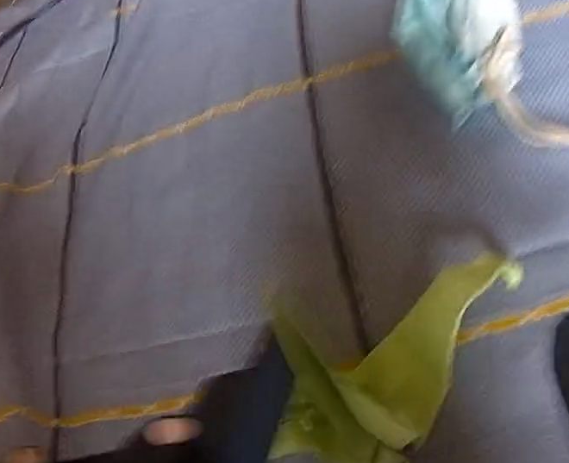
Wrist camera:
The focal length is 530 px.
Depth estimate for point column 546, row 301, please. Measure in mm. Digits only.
174
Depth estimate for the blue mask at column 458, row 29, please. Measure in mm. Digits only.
223
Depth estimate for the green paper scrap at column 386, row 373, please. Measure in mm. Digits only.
182
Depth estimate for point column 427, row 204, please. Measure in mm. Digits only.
214
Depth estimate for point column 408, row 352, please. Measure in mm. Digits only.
179
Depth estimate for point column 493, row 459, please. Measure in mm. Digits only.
158
